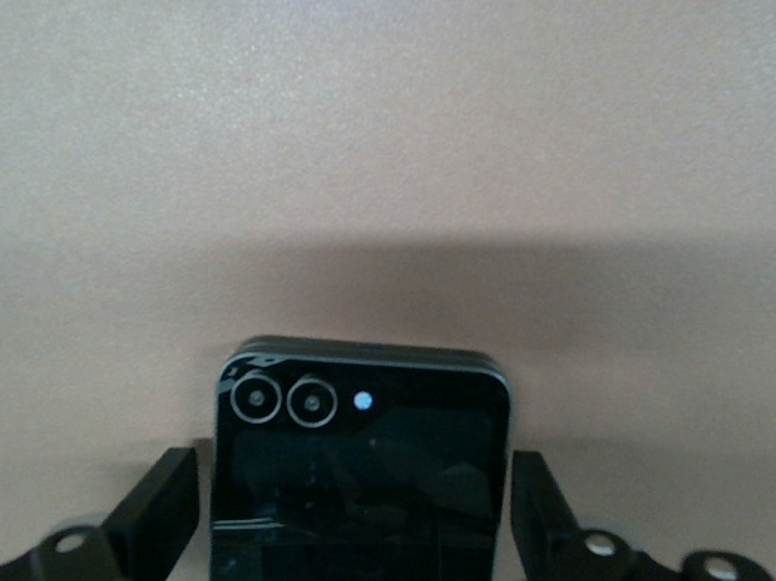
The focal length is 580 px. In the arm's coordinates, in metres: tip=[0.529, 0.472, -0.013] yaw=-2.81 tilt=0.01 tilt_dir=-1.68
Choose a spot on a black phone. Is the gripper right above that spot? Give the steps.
Black phone: pixel (359, 468)
Spot straight below the gripper: (359, 468)
Offset right in the image ≈ 0.002 m
Offset up in the image ≈ 0.011 m
Image right, in the arm's axes = (cos(yaw), sin(yaw)) = (cos(-2.81), sin(-2.81)) = (-0.946, -0.326)
Image up, in the arm's axes = (-sin(yaw), cos(yaw)) = (0.326, -0.946)
Move = offset right * image right + offset up * image up = 0.002 * (-0.946, -0.326) + 0.011 * (0.326, -0.946) = (0.002, -0.011) m
Goal = tip + move = (0.529, 0.472) + (0.002, -0.011) = (0.531, 0.461) m
Distance to move = sqrt(0.002^2 + (-0.011)^2) = 0.011 m
Lined up (within 0.02 m)? 0.011 < 0.02, so yes
